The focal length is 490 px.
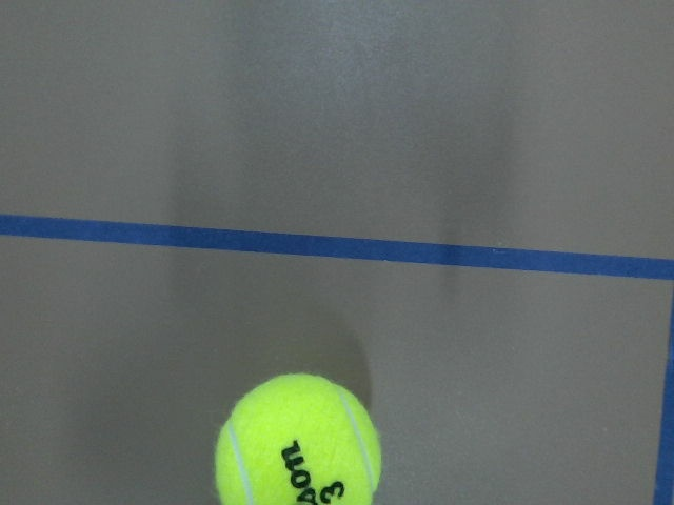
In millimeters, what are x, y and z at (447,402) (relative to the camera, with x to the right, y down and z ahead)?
(55, 76, 243)

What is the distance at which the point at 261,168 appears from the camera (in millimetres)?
236

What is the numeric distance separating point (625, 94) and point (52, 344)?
307 mm

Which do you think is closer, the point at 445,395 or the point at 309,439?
the point at 309,439

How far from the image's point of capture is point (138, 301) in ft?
0.777

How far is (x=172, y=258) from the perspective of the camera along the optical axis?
236 millimetres

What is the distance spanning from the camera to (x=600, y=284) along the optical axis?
9.53 inches

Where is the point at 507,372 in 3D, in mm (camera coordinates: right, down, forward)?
(85, 61, 243)

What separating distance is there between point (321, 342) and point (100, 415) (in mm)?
114

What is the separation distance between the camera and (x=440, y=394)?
0.242 meters

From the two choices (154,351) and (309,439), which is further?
(154,351)

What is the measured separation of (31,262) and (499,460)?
0.251 m

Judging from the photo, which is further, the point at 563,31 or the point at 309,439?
the point at 563,31

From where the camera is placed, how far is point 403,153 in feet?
0.778

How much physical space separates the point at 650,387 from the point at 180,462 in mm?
238

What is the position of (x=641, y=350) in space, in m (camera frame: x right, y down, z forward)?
(0.153, 0.050, 0.244)

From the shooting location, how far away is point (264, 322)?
0.783 ft

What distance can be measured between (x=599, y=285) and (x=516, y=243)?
47 mm

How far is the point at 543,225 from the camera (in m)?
0.240

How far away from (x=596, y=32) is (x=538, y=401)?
0.185 metres

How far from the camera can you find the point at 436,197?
0.238 m
